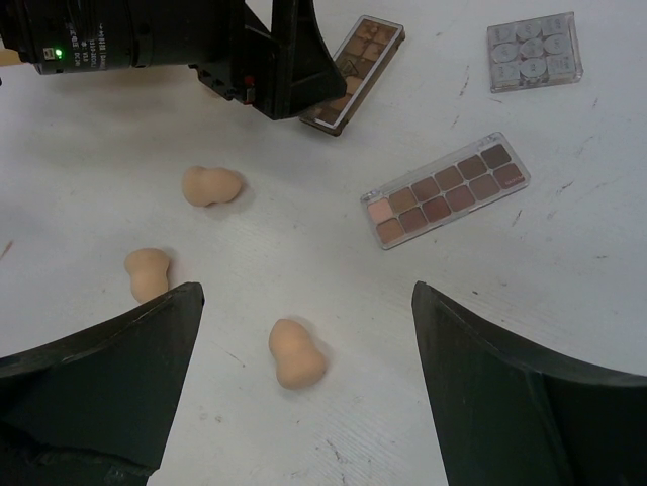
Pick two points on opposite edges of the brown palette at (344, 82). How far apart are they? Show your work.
Actual size ~ 13.1 cm
Edge pixels: (315, 128), (386, 21)
Size in the image = sqrt((386 - 315)**2 + (128 - 21)**2) = 128 px
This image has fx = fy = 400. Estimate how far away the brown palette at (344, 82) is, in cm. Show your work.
Distance = focal length * actual size / size in the image = 400 * 13.1 / 128 = 40.9 cm
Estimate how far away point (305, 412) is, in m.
0.315
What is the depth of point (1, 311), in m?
0.449
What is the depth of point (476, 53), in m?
0.367
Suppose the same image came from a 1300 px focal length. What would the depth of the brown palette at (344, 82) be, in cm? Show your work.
Distance = focal length * actual size / size in the image = 1300 * 13.1 / 128 = 133.0 cm
